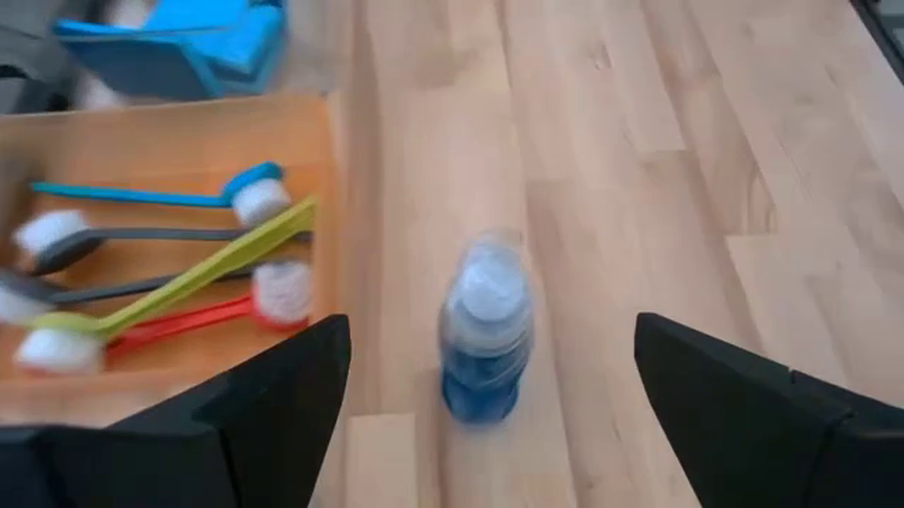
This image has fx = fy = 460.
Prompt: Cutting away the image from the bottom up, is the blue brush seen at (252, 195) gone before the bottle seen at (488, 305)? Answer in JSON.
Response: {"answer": "no"}

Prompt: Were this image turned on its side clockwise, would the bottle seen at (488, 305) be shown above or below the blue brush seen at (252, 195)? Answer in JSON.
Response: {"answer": "below"}

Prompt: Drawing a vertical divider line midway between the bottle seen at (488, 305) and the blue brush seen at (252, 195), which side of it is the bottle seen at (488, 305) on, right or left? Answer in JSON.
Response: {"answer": "right"}

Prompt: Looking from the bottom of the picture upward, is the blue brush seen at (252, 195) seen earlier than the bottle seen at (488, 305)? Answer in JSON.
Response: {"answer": "no"}

